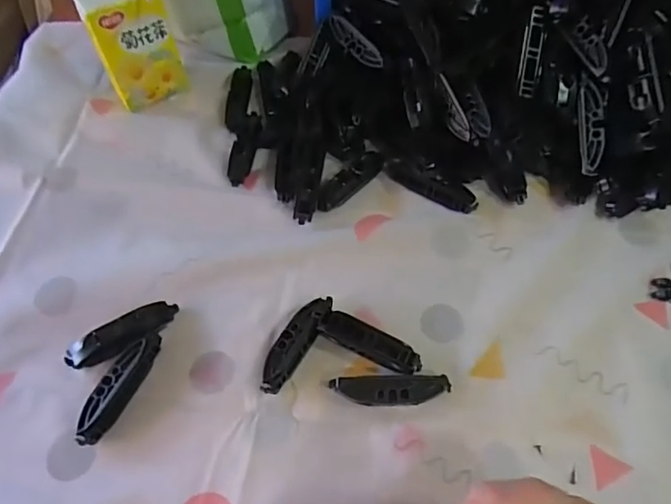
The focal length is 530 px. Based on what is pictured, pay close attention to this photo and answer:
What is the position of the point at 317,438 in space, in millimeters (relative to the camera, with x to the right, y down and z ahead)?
(-12, 125, 353)

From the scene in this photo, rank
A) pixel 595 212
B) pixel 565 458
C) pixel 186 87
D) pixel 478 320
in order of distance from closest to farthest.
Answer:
pixel 565 458, pixel 478 320, pixel 595 212, pixel 186 87

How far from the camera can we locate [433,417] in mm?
357

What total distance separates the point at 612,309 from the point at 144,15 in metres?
0.451

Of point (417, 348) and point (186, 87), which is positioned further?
point (186, 87)

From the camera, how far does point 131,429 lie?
0.361 metres

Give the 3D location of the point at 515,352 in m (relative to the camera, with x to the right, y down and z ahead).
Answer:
(0.131, 0.073, 0.382)

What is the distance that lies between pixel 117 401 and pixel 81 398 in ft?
0.092

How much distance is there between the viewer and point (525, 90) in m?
0.449

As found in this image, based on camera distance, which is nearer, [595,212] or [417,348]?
[417,348]

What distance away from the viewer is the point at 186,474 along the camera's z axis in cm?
34.3

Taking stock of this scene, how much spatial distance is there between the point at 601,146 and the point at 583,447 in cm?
23.4

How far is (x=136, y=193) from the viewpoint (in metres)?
0.460

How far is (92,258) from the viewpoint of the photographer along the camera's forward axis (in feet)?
1.381

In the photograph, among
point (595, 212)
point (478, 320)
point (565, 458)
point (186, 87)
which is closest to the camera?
point (565, 458)

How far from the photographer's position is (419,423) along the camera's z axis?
1.167 feet

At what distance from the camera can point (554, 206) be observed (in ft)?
1.480

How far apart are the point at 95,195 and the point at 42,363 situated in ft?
0.492

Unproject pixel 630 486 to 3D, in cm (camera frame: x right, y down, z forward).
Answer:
(18.8, 14.9, 33.5)

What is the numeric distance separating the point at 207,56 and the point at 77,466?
0.400 metres

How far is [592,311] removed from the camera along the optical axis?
0.398m

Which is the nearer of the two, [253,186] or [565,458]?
[565,458]

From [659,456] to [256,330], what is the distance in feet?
0.941
